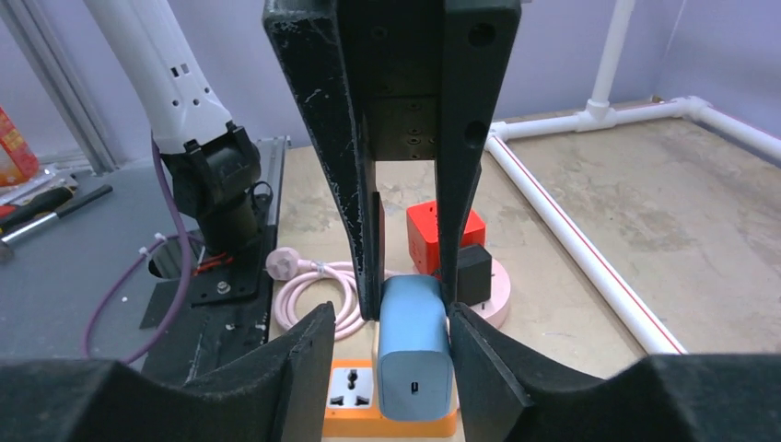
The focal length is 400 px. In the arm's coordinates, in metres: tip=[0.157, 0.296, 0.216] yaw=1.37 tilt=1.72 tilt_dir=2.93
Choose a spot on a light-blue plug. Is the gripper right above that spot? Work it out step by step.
Light-blue plug: at (413, 347)
Spot straight below the gripper: (394, 309)
Error right in the picture ≈ 0.007 m
Error up in the picture ≈ -0.019 m
Picture right, in the arm's axes = (cos(yaw), sin(yaw)) = (cos(1.37), sin(1.37)) = (0.199, 0.980)
Picture up, in the arm's axes = (-sin(yaw), cos(yaw)) = (-0.980, 0.199)
Move = error right × picture right + error up × picture up = 0.007 × (0.199, 0.980) + (-0.019) × (-0.980, 0.199) = (0.020, 0.003) m
New position = tip + move = (0.157, 0.296) + (0.020, 0.003) = (0.177, 0.299) m
Length of the move = √(0.020² + 0.003²) = 0.02022 m
Lined up (within 0.02 m)? 0.02022 ≥ 0.02, so no
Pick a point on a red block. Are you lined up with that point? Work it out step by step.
Red block: at (421, 214)
Spot straight below the gripper: (394, 309)
Error right in the picture ≈ 0.017 m
Error up in the picture ≈ 0.208 m
Picture right, in the arm's axes = (cos(yaw), sin(yaw)) = (cos(1.37), sin(1.37)) = (0.199, 0.980)
Picture up, in the arm's axes = (-sin(yaw), cos(yaw)) = (-0.980, 0.199)
Move = error right × picture right + error up × picture up = 0.017 × (0.199, 0.980) + 0.208 × (-0.980, 0.199) = (-0.200, 0.058) m
New position = tip + move = (0.157, 0.296) + (-0.200, 0.058) = (-0.043, 0.354) m
Length of the move = √((-0.200)² + 0.058²) = 0.208 m
Lined up (within 0.02 m)? 0.208 ≥ 0.02, so no
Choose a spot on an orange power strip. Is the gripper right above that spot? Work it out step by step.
Orange power strip: at (354, 423)
Spot straight below the gripper: (394, 309)
Error right in the picture ≈ -0.043 m
Error up in the picture ≈ 0.042 m (measured parallel to the ground, though from here the point appears below the landing spot)
Picture right, in the arm's axes = (cos(yaw), sin(yaw)) = (cos(1.37), sin(1.37)) = (0.199, 0.980)
Picture up, in the arm's axes = (-sin(yaw), cos(yaw)) = (-0.980, 0.199)
Move = error right × picture right + error up × picture up = -0.043 × (0.199, 0.980) + 0.042 × (-0.980, 0.199) = (-0.050, -0.034) m
New position = tip + move = (0.157, 0.296) + (-0.050, -0.034) = (0.107, 0.262) m
Length of the move = √((-0.050)² + (-0.034)²) = 0.060 m
Lined up (within 0.02 m)? 0.060 ≥ 0.02, so no
